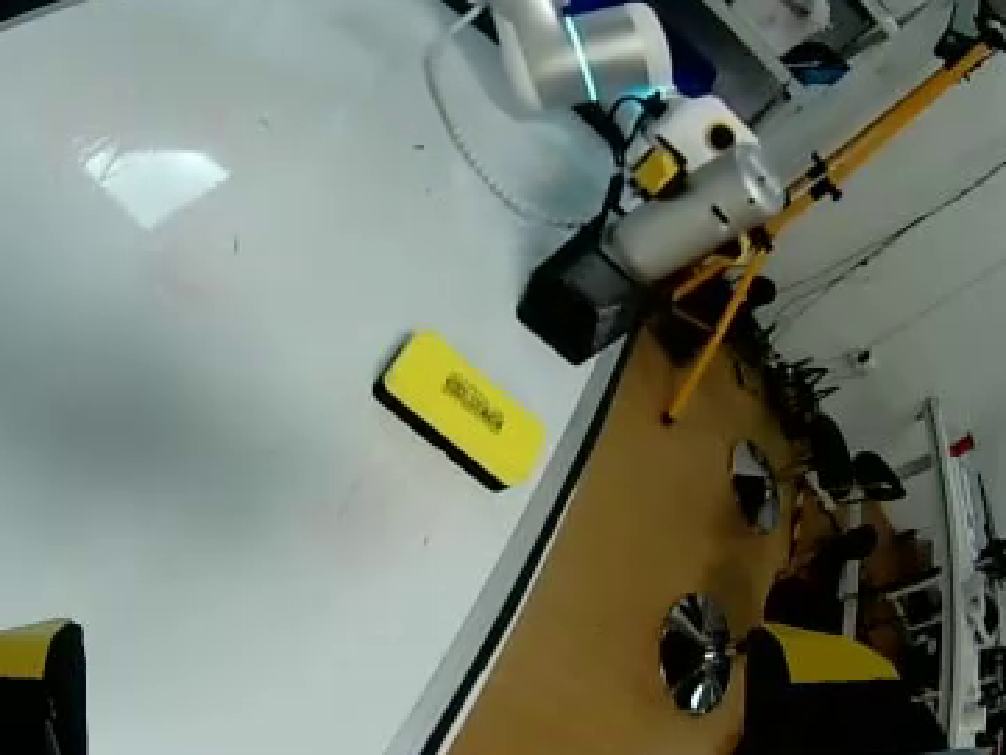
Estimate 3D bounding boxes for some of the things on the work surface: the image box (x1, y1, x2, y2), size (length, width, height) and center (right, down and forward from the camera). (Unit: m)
- yellow whiteboard eraser: [376, 332, 543, 490]; [0.111, 0.053, 0.027]; [-0.027, 0.027, 0.368] m

